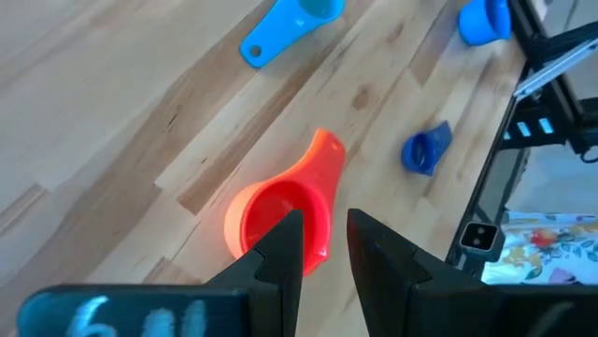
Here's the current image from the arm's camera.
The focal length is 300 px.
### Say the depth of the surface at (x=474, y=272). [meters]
It's 0.407 meters away.

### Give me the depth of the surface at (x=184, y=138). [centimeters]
It's about 25.8 centimeters away.

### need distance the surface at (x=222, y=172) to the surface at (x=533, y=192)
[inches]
approx 104.4 inches

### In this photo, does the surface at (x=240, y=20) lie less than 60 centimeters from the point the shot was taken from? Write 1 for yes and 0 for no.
1

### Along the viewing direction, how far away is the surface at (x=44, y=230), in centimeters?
Maybe 20.6 centimeters.

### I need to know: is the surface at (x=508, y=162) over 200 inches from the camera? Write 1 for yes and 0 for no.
0

